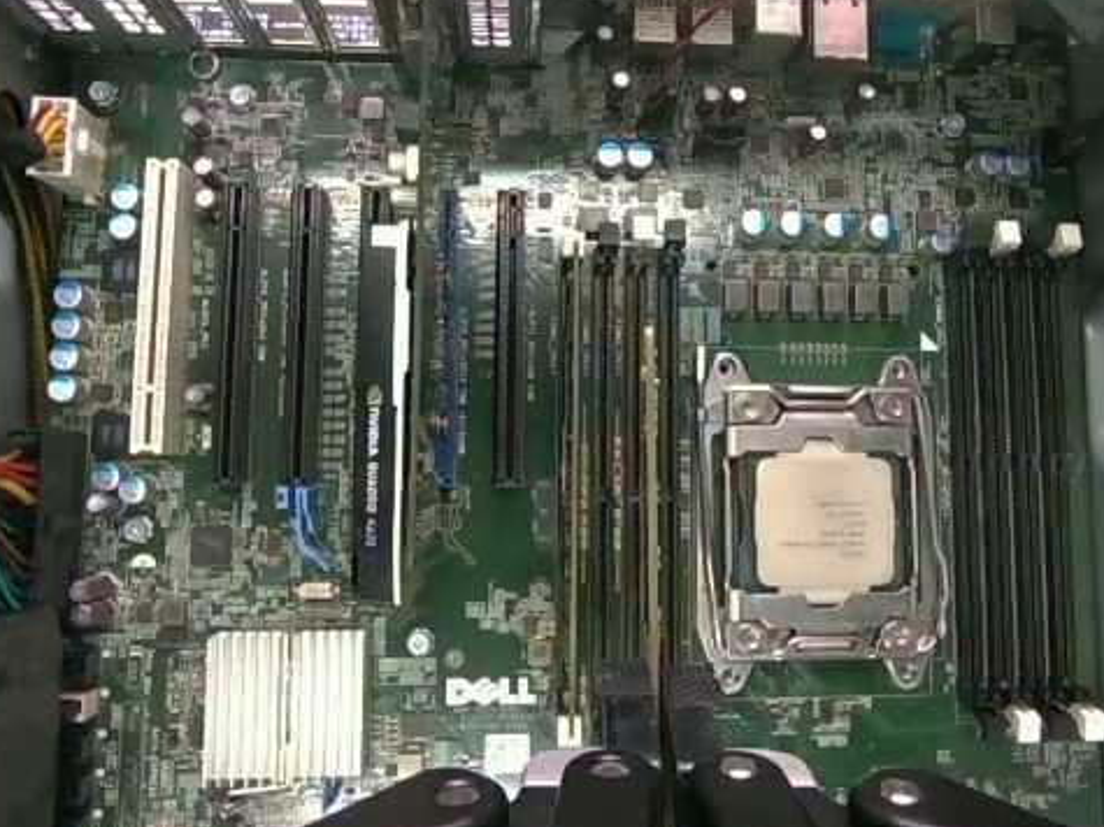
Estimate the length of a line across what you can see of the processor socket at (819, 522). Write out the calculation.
True size ≈ 8.2 cm
Endpoints: (815, 386), (823, 658)
Size in pixels = √((823 − 815)² + (658 − 386)²) = 272 px
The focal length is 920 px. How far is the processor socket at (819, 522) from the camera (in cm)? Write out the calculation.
Depth = focal length × true size ÷ size in pixels = 920 × 8.2 ÷ 272 = 27.7 cm
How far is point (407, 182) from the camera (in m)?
0.230
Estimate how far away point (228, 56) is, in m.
0.285
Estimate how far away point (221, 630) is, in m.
0.267
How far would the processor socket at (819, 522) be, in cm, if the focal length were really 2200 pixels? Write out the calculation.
Depth = focal length × true size ÷ size in pixels = 2200 × 8.2 ÷ 272 = 66.3 cm
